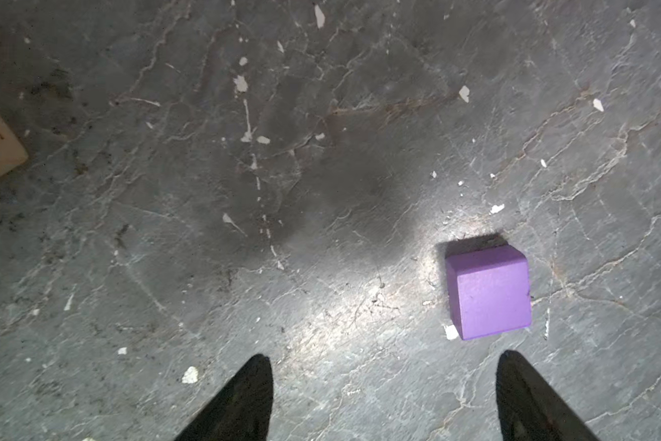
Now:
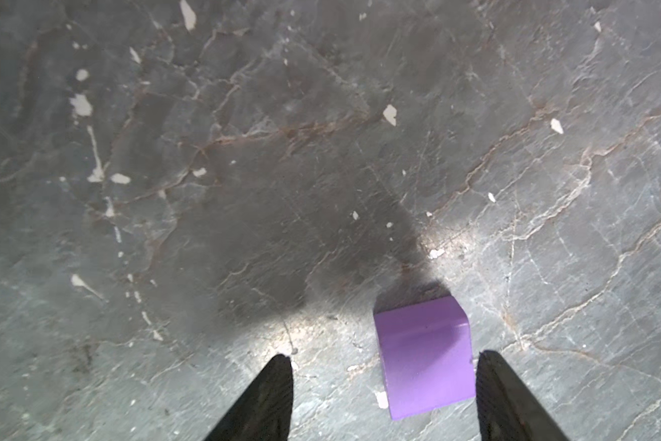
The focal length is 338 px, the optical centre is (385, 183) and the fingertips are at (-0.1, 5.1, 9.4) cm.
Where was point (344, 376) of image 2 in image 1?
[420, 309]
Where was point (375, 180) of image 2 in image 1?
[451, 146]
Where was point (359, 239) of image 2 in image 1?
[437, 194]
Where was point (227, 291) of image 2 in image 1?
[334, 232]
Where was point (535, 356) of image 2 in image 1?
[578, 303]
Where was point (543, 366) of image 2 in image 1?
[585, 313]
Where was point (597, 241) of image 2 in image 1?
[632, 204]
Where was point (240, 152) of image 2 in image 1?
[350, 121]
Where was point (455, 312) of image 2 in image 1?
[514, 255]
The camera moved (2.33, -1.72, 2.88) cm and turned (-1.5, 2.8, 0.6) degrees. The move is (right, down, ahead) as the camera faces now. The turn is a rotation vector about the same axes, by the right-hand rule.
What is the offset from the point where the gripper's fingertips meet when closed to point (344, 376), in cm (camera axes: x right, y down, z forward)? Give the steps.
Same point in image 1: (420, 309)
Lens distortion: small
With the camera's turn undone = (420, 309) rotated by (1.5, -2.8, -0.6) degrees = (404, 298)
Disparity in y = 298 - 376 = -78 px
Pixels from centre = 298 - 183 = 115 px
Depth = (focal length × move down - pixels from centre × move ahead) / disparity = (338 × (-1.72) - 115 × 2.88) / (-78) = (-581.36 - 331.2) / (-78) = -912.56 / (-78) = 11.7 cm
Right of the camera ≈ -1.4 cm
Down from the camera ≈ 6.2 cm
From the fingertips = (right, down, depth) - fingertips = (-1.4, 6.2, 11.7) - (-0.1, 5.1, 9.4) = (-1.3, 1.1, 2.3) cm
Is that point where the fingertips would close? no
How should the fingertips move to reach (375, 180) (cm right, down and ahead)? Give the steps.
Same point in image 1: (451, 146)
Lens distortion: small
With the camera's turn undone = (451, 146) rotated by (1.5, -2.8, -0.6) degrees = (434, 137)
Disparity in x = 434 - 375 = 59 px
Pixels from centre = 434 - 385 = 49 px
Depth = (focal length × move right - pixels from centre × move ahead) / disparity = (338 × 2.33 - 49 × 2.88) / 59 = (787.54 - 141.12) / 59 = 646.42 / 59 = 11.0 cm
Right of the camera = (x - centre x) × depth / focal length = (375 - 385) × 11.0 / 338 = -0.3 cm
Down from the camera = (y - centre y) × depth / focal length = (180 - 183) × 11.0 / 338 = -0.1 cm
From the fingertips = (right, down, depth) - fingertips = (-0.3, -0.1, 11.0) - (-0.1, 5.1, 9.4) = (-0.2, -5.2, 1.6) cm
Is that point where the fingertips would close? no
